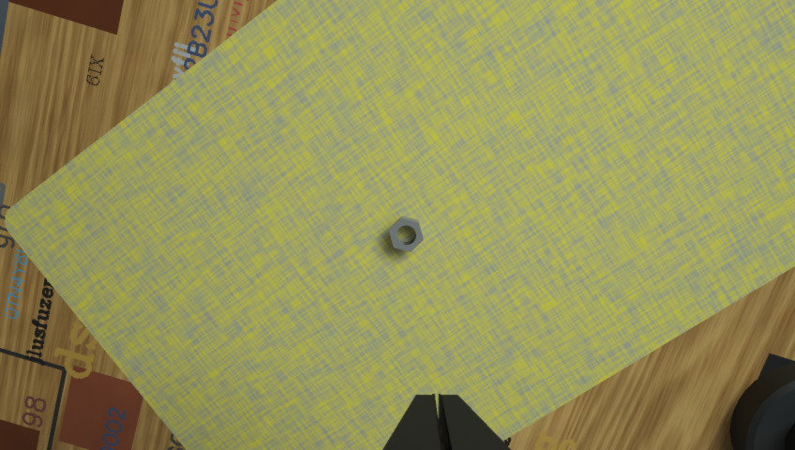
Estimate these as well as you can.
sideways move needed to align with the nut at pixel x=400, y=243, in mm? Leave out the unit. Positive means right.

-12

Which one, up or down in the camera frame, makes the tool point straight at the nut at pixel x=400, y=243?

up

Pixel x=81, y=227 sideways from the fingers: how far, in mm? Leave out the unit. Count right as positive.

-221

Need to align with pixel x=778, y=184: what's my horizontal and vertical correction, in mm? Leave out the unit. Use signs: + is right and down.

220, -55

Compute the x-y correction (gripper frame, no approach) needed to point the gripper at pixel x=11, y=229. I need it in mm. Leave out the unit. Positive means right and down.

-267, -24

